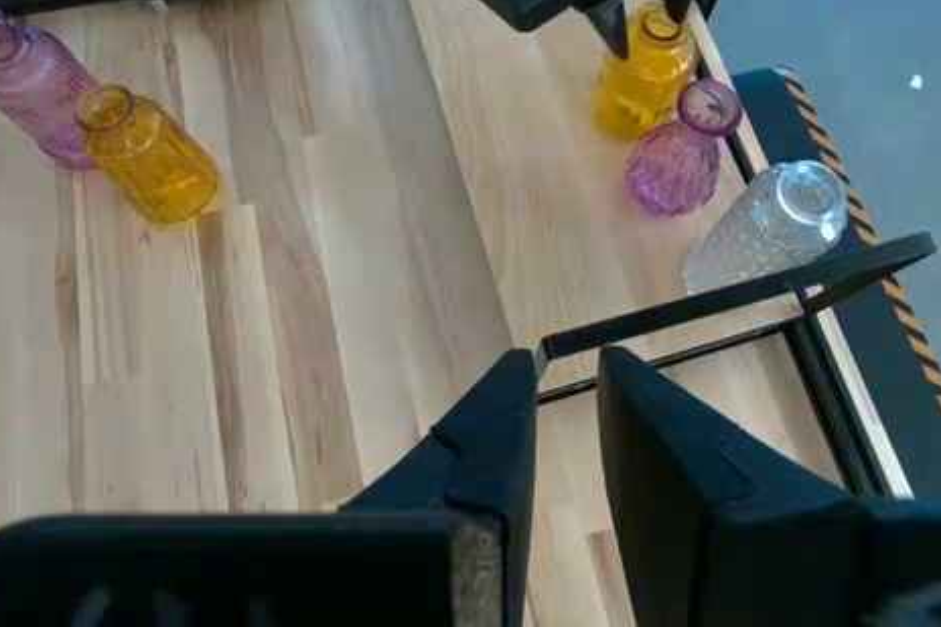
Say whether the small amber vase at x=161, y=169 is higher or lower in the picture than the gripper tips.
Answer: higher
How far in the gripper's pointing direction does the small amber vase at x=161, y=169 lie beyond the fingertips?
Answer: ~345 millimeters
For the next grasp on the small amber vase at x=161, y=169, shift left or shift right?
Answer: left
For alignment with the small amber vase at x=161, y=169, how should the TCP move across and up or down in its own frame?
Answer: left: 248 millimeters, down: 42 millimeters
